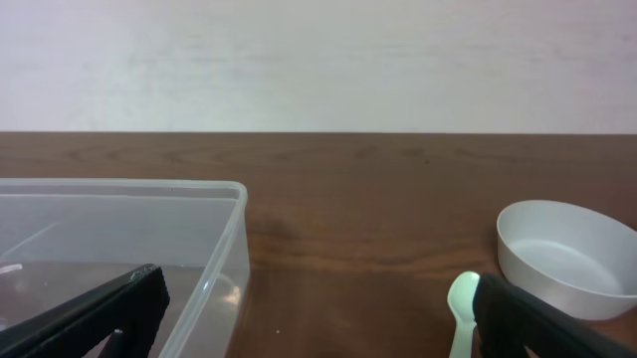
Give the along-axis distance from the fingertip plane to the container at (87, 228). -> 195 millimetres
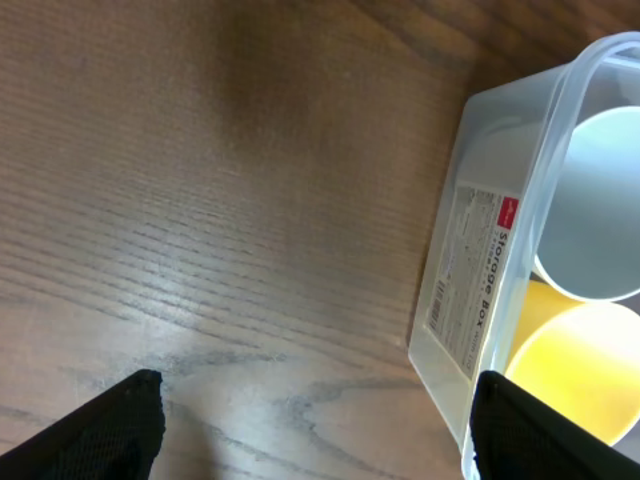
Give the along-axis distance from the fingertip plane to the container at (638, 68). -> 93 millimetres
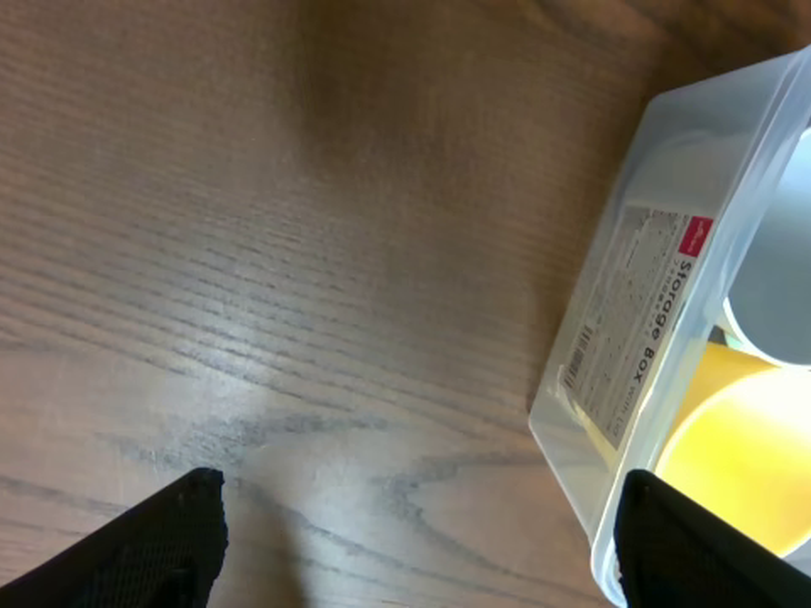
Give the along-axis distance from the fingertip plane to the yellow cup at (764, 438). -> 89 millimetres
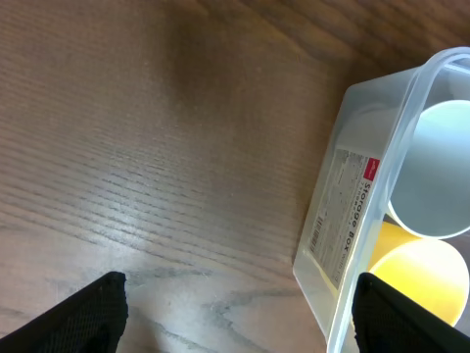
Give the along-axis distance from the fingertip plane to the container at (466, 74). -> 96 millimetres
